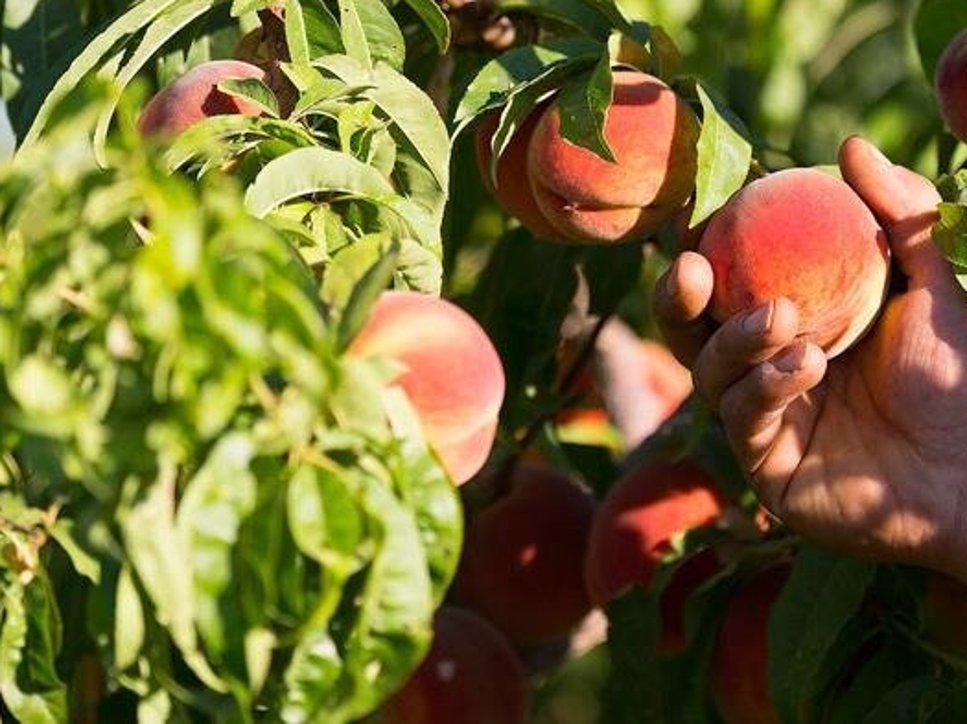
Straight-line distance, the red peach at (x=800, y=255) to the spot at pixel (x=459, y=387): 0.6 ft.
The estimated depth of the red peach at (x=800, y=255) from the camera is 4.0 ft.
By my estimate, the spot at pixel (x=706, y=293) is 4.0 ft from the camera.
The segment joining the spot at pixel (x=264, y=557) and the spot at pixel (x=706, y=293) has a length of 1.0 ft.
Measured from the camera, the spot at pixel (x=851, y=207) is 4.1 ft away.
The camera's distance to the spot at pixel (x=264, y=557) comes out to 3.1 ft.
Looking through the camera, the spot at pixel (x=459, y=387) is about 3.6 ft away.
